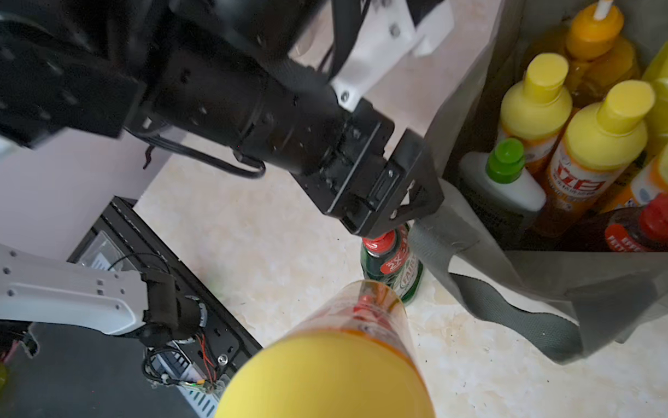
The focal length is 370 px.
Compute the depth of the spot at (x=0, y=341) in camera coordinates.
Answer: approximately 65.0 cm
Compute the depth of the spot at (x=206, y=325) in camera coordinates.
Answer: approximately 56.2 cm
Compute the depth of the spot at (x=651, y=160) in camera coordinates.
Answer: approximately 31.9 cm
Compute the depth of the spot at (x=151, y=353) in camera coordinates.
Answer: approximately 56.9 cm
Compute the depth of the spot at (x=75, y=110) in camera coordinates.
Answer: approximately 15.7 cm
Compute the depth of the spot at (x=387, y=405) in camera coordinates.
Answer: approximately 7.2 cm
